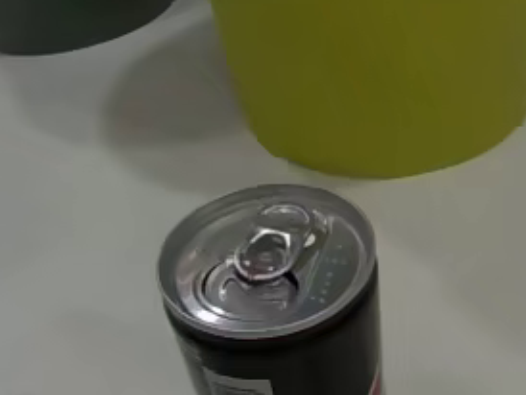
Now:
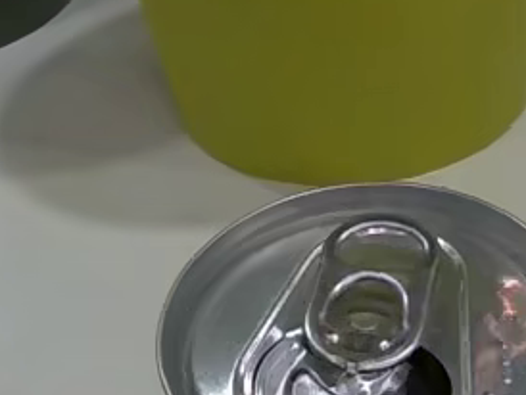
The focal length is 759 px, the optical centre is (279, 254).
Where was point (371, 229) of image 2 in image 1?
[281, 208]
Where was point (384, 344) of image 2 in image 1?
[272, 268]
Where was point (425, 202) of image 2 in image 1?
[319, 197]
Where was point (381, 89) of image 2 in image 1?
[386, 107]
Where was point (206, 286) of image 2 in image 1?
[191, 231]
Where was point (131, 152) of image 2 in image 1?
[203, 136]
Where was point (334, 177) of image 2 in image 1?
[351, 171]
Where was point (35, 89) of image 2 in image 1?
[137, 77]
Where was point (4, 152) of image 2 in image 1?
[108, 128]
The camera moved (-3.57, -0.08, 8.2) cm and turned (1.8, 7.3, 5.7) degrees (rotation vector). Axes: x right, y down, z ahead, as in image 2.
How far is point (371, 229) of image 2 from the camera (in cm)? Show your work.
Same point in image 1: (281, 208)
Lens distortion: small
Without the rotation = (281, 208) rotated by (-1.8, -7.3, -5.7) degrees = (181, 236)
Shift in x = 181 - 371 = -190 px
Pixels from centre = 181 - 279 = -98 px
Depth = (focal length · move right - pixels from centre · move ahead) / shift = (759 · (-3.57) - (-98) · 8.2) / (-190) = (-2709.63 - (-803.6)) / (-190) = -1906.03 / (-190) = 10.0 cm
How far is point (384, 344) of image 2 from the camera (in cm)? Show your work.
Same point in image 1: (272, 268)
Lens distortion: small
Without the rotation = (272, 268) rotated by (-1.8, -7.3, -5.7) degrees = (177, 298)
Shift in x = 177 - 384 = -207 px
Pixels from centre = 177 - 279 = -102 px
Depth = (focal length · move right - pixels from centre · move ahead) / shift = (759 · (-3.57) - (-102) · 8.2) / (-207) = (-2709.63 - (-836.4)) / (-207) = -1873.23 / (-207) = 9.0 cm
